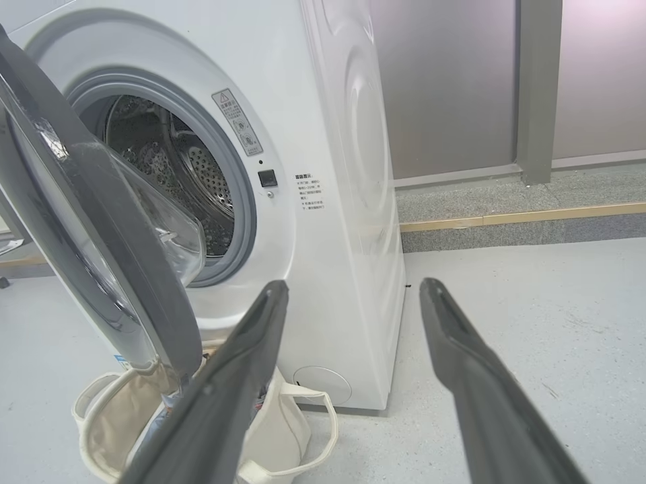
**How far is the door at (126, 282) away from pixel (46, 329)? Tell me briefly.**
About 56.5 in apart.

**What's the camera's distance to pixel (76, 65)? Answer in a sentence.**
It's roughly 18.2 in from the lens.

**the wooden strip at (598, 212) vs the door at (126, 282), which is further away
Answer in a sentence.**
My answer is the wooden strip.

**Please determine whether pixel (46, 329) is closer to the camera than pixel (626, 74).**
Nope

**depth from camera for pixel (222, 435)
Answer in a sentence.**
Pixel (222, 435) sits about 2.5 in away.

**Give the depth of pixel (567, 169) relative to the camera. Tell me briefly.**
Looks like 45.8 in.

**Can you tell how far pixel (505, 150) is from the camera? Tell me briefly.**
Roughly 48.4 in.

